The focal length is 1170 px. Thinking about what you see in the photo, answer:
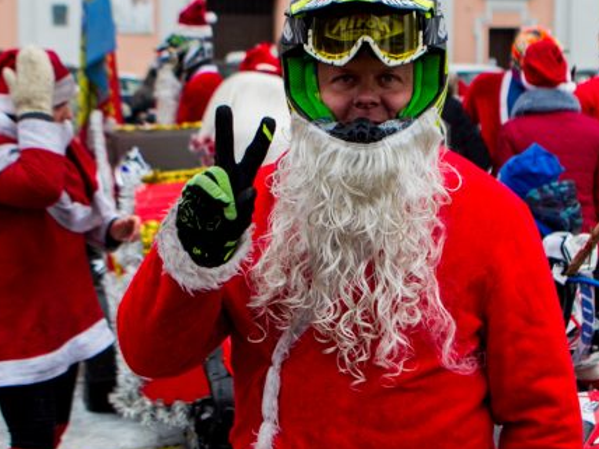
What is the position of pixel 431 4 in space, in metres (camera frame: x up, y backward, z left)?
(0.38, -2.00, -0.23)

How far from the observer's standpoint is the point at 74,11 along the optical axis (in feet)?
81.0

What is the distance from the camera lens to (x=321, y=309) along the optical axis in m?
1.96

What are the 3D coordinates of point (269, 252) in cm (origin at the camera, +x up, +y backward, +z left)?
(-5, -198, 5)

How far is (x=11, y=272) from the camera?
151 inches

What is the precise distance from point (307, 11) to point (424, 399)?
68 centimetres

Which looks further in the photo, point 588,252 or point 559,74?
point 559,74

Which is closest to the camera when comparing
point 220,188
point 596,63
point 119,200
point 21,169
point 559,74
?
point 220,188

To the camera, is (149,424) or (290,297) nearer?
(290,297)

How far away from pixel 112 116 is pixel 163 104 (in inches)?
131

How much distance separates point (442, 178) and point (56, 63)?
2.33 meters

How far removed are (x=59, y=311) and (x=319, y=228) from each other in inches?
83.1

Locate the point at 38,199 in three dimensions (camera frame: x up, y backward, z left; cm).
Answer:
(8, -373, 83)

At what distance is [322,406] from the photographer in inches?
77.8

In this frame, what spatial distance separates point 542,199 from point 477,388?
167 centimetres

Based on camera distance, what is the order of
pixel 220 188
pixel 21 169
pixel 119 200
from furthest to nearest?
pixel 119 200
pixel 21 169
pixel 220 188

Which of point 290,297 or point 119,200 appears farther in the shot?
point 119,200

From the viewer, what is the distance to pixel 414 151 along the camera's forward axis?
1.95 metres

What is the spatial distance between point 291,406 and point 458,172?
1.63 feet

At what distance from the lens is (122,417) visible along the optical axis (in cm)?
595

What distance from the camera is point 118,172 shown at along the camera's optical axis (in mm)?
6683

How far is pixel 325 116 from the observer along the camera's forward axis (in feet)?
6.50

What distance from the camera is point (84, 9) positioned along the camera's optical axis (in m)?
6.60
